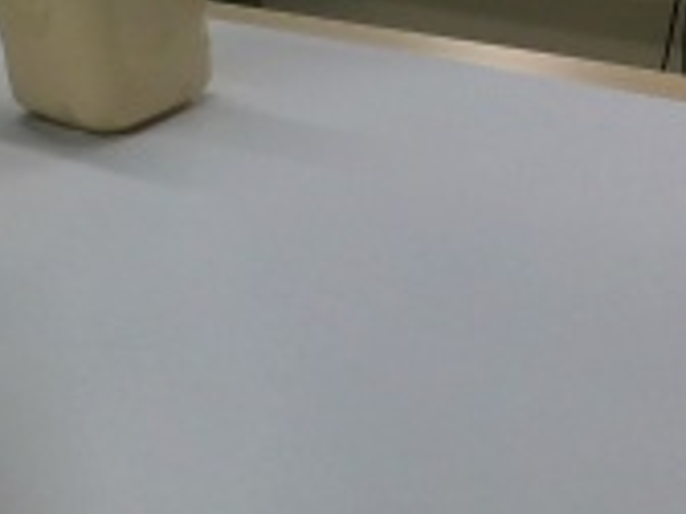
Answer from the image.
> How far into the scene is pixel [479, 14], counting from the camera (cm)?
About 161.4 centimeters
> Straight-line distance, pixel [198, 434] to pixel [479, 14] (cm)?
About 149.0 centimeters
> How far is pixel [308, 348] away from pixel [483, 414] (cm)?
About 5.6 centimeters
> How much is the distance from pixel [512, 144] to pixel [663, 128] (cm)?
About 7.1 centimeters
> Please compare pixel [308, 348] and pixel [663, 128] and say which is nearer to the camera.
Pixel [308, 348]
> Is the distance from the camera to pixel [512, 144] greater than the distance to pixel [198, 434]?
Yep
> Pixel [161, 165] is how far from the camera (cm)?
About 38.0 centimeters
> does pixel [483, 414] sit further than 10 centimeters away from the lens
Yep
